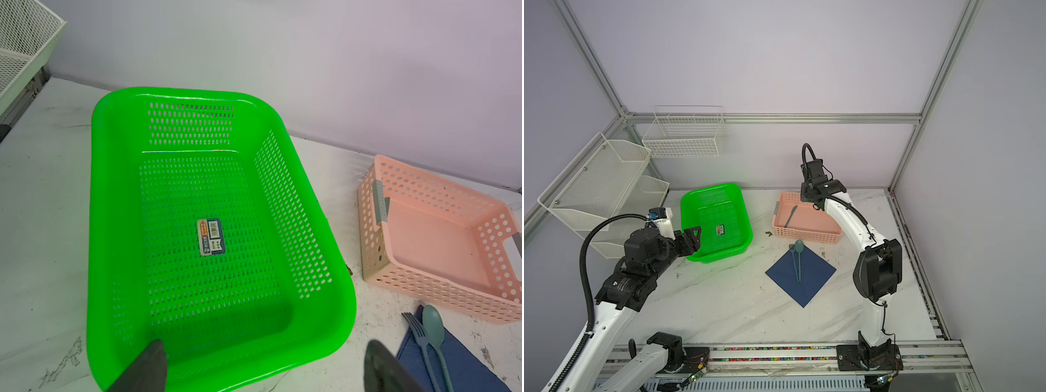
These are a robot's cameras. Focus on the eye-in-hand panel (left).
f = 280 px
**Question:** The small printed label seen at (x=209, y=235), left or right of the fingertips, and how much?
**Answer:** 82 millimeters to the left.

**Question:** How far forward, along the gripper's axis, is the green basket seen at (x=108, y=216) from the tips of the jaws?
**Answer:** Roughly 193 millimeters.

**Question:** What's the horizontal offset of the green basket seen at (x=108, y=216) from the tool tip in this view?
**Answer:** 162 millimeters to the left.

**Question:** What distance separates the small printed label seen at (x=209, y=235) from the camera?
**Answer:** Roughly 412 millimeters.

